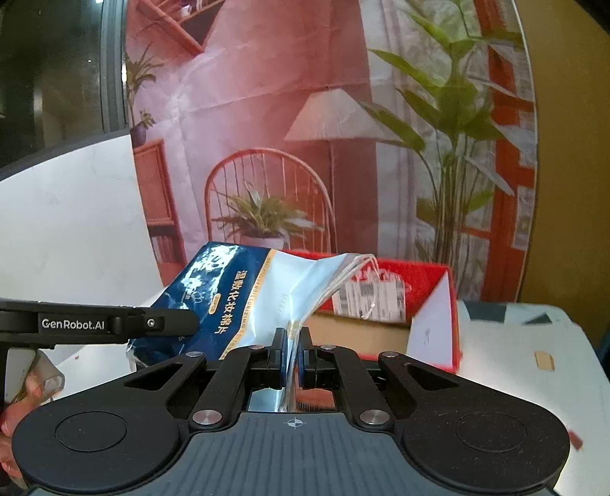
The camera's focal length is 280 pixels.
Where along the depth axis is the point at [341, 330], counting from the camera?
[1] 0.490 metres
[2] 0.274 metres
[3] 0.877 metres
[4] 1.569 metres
[1]
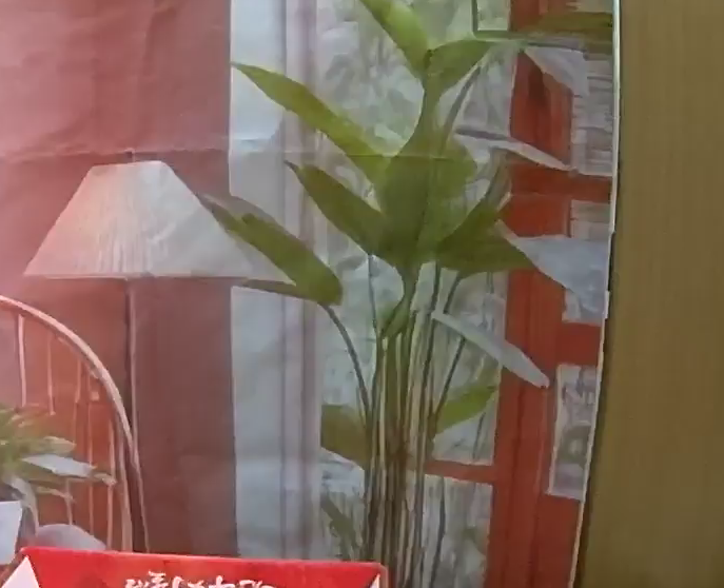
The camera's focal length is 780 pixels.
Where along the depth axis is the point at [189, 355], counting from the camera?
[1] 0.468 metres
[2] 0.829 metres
[2]
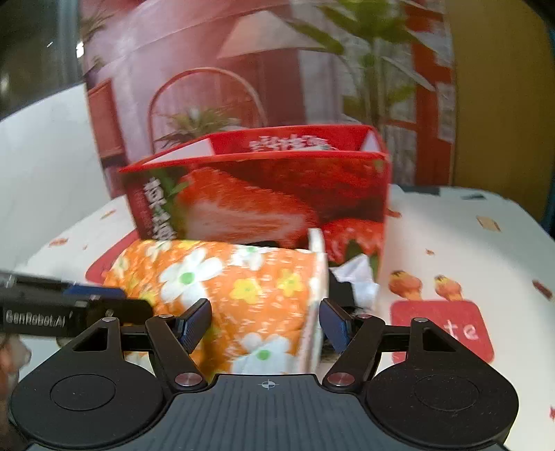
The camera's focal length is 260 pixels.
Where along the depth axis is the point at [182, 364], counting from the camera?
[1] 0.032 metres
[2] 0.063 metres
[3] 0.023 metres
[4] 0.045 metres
[2]
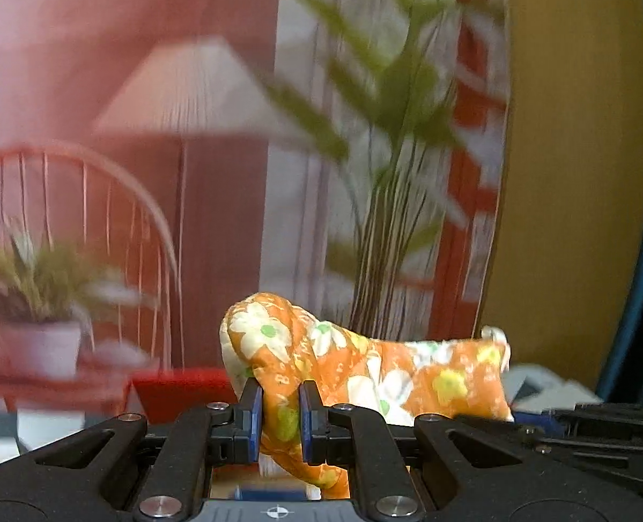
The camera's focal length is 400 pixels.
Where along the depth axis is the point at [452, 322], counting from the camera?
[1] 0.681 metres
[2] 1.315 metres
[1]
